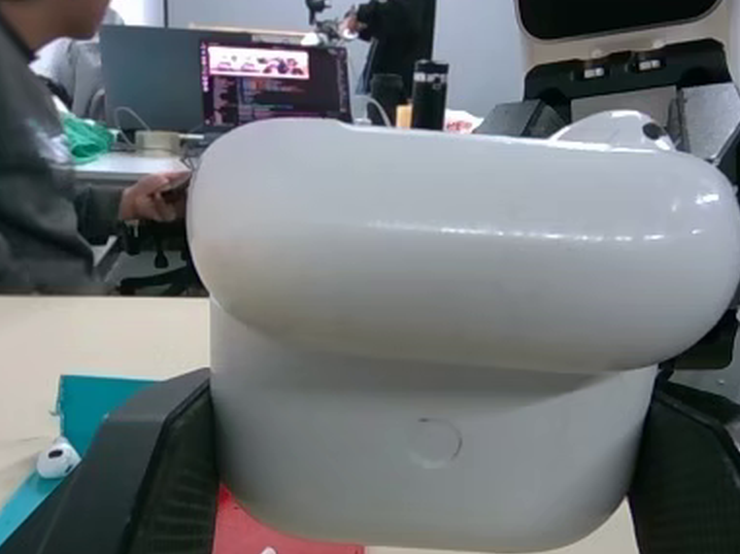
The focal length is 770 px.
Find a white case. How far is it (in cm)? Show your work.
Position in the image: (469, 345)
Edges: (209, 321), (662, 360)
Size in pixels = sqrt((662 - 209)**2 + (360 - 321)**2) = 455 px
Physical size ~ 4.9 cm
Distance = focal length * physical size / size in pixels = 770 * 4.9 / 455 = 8.3 cm
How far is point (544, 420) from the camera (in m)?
0.086
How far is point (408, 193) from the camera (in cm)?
7.3
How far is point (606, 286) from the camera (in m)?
0.072
